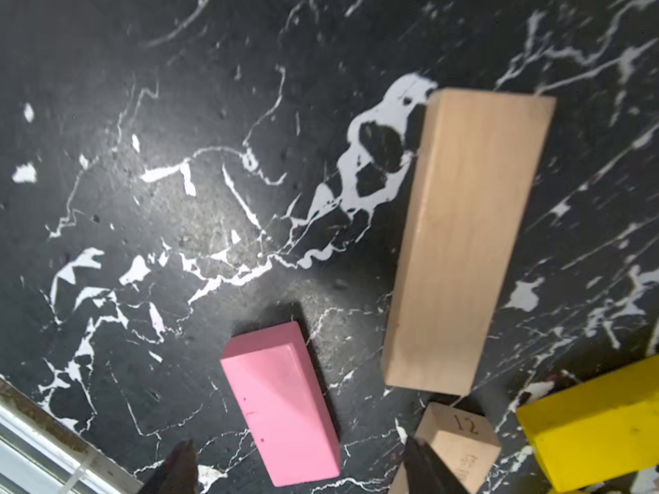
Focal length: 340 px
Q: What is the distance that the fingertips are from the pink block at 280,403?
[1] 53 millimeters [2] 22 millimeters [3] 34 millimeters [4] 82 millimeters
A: [3]
